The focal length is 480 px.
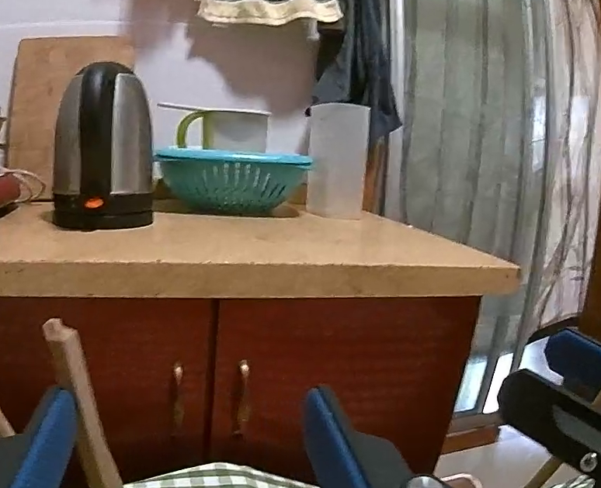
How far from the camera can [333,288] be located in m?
0.522

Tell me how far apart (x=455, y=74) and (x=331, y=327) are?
4.146 ft

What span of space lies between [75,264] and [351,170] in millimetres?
576

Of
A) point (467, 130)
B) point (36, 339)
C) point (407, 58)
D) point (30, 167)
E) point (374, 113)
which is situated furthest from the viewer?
point (467, 130)

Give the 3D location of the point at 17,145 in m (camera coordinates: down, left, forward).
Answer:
(-0.212, 0.560, 0.831)

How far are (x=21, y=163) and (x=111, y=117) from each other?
41.4cm

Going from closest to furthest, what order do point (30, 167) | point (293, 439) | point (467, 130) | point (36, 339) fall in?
1. point (36, 339)
2. point (293, 439)
3. point (30, 167)
4. point (467, 130)

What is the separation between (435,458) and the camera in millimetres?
676

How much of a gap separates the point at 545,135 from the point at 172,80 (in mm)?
1253

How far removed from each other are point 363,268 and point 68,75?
2.380ft

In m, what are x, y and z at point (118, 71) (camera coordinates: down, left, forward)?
(-0.237, 0.234, 0.582)

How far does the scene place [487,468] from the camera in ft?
4.673

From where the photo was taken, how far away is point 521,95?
1511 mm

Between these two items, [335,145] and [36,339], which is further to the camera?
[335,145]

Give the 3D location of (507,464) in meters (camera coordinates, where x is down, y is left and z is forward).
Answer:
(0.738, -0.772, 1.452)

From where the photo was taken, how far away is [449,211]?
5.165 feet

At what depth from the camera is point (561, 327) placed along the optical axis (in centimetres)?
197.0

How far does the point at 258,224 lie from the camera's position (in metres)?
0.734

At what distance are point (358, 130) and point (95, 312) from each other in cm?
59.6

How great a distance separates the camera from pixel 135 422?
0.497 m

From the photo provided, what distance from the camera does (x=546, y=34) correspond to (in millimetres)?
1418

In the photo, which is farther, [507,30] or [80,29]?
[507,30]

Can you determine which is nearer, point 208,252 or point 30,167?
point 208,252
